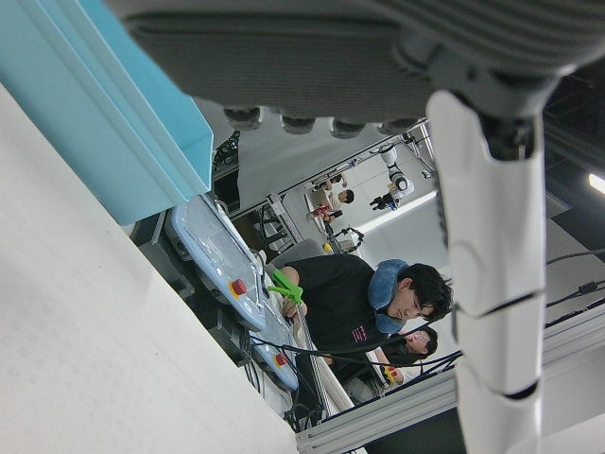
1. Can you tell how far the surface at 77,174 is from the camera? Answer in a sentence.
From the look of it, the surface at 77,174 is 53.9cm from the camera.
2. How far is the surface at 150,35 from the surface at 336,434? Answer in a sentence.
The distance separating the surface at 150,35 and the surface at 336,434 is roughly 81.3cm.
3. Need depth of the surface at 492,428 from the camera. Answer in a sentence.
The depth of the surface at 492,428 is 12.4cm.
4. Estimate the distance from the camera to the surface at 150,35. Answer in a sentence.
From the lens, the surface at 150,35 is about 8.0cm away.
5. Find the distance between the surface at 158,420 and the camera. Answer in a sentence.
Along the camera's viewing axis, the surface at 158,420 is 46.1cm out.
